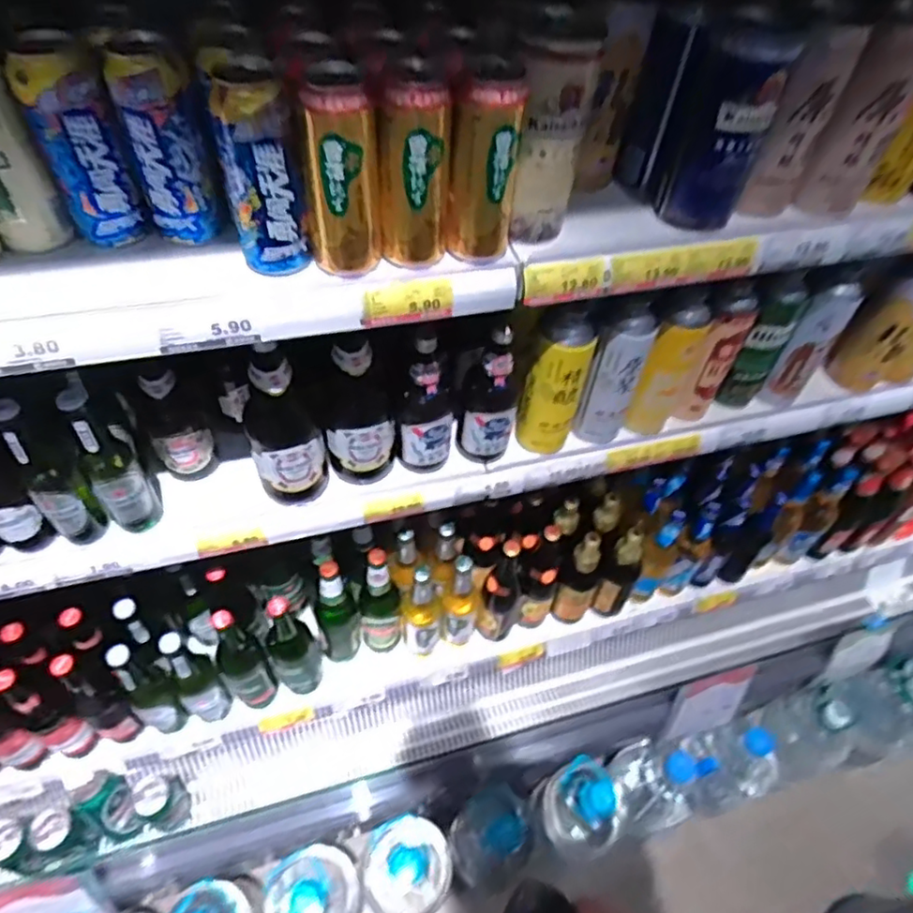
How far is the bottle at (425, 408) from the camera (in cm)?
80.9
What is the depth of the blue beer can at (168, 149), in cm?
54.7
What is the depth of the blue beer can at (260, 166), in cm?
53.5
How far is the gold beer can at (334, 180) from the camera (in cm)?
53.6
